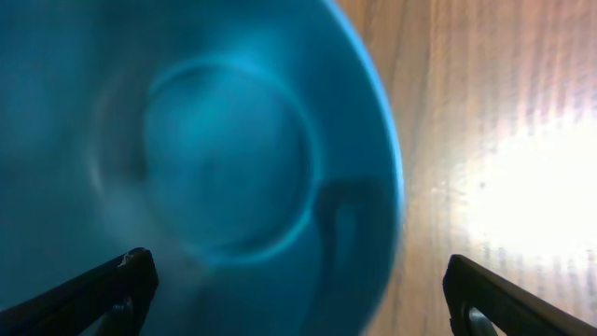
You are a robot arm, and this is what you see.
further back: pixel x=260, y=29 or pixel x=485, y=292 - Pixel x=260, y=29.
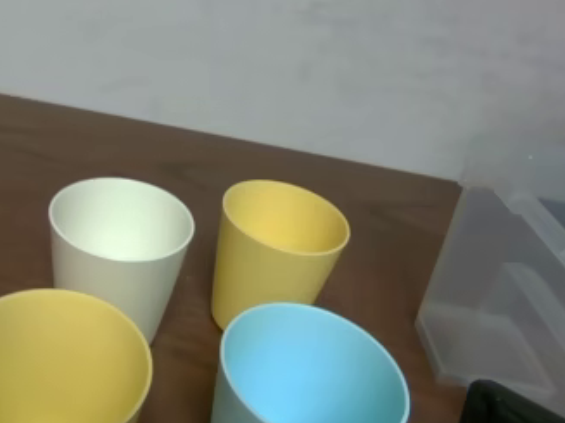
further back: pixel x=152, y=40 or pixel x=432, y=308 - Pixel x=152, y=40.
